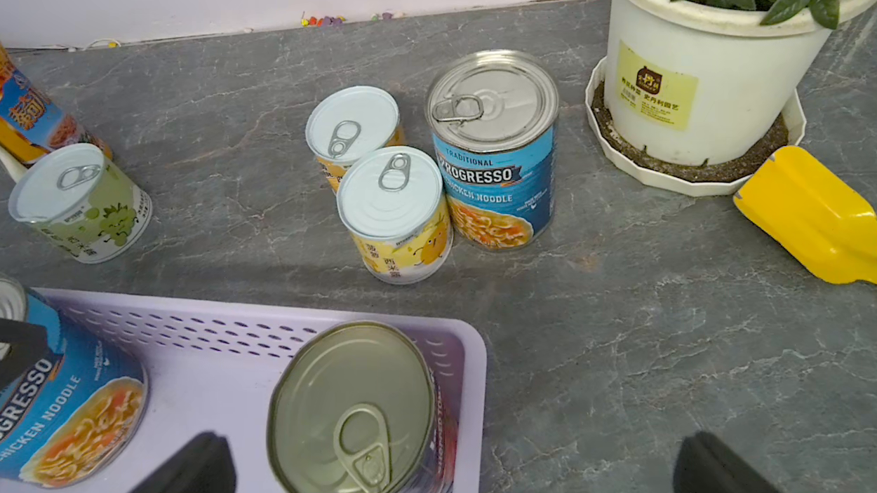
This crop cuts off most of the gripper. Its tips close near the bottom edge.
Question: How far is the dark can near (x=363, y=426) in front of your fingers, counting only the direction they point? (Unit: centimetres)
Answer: ~7.4 centimetres

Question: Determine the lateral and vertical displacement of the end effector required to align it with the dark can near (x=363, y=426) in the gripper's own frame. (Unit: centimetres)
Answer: left: 3.7 centimetres / down: 8.3 centimetres

